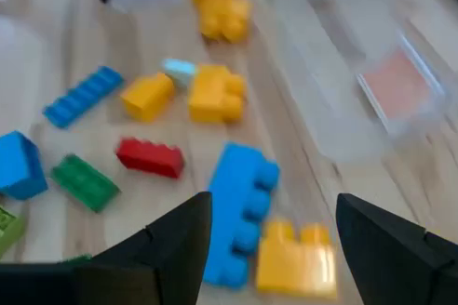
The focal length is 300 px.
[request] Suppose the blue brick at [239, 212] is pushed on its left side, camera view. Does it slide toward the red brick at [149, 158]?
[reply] no
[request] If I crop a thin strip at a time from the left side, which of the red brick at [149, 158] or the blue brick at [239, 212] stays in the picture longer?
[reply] the blue brick
